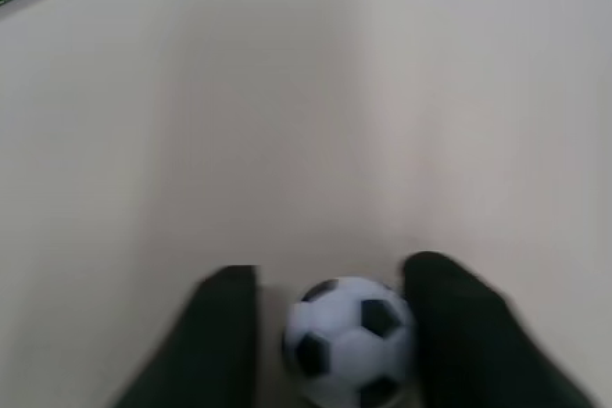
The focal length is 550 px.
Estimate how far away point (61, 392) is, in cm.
9.7
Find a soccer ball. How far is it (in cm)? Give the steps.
Location: (350, 346)
Opposite edges: (282, 348), (414, 348)
Span in pixels = 414 - 282 = 132 px
Real span ≈ 2.0 cm
Distance from the camera = focal length * real span / span in pixels = 550 * 2.0 / 132 = 8.3 cm
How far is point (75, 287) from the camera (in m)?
0.107
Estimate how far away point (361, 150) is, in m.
0.122
